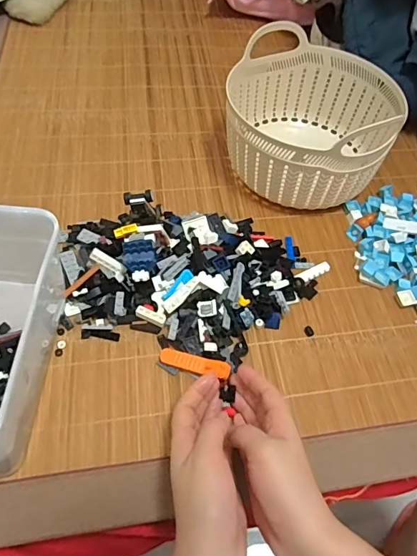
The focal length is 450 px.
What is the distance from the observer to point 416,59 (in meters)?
0.64

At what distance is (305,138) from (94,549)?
1.977 feet

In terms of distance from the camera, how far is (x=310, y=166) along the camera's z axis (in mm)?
505

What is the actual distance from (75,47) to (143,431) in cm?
67.3

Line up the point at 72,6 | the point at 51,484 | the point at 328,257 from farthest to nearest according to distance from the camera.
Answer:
1. the point at 72,6
2. the point at 328,257
3. the point at 51,484

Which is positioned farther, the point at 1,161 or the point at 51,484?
the point at 1,161

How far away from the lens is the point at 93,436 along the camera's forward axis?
0.44 metres

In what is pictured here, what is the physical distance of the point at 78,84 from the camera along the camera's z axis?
723 mm

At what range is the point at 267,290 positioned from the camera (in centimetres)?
51.1

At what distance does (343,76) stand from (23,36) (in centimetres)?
57.3

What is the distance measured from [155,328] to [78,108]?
400 mm

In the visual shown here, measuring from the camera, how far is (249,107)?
65.1 cm

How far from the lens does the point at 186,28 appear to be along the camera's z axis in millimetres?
835

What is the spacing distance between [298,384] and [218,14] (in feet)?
2.51

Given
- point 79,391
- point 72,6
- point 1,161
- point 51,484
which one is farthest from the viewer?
point 72,6

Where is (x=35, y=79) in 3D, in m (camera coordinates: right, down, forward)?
(-0.284, -0.327, 0.722)

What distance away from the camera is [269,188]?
0.56 metres

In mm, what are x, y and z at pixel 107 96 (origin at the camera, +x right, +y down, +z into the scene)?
(-164, -296, 713)

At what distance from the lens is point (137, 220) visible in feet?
1.69

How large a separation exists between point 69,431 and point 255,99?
0.50 m

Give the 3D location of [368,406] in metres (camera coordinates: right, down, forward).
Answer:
(0.162, 0.128, 0.461)

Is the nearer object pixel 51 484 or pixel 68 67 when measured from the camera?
pixel 51 484

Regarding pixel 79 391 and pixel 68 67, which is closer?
pixel 79 391
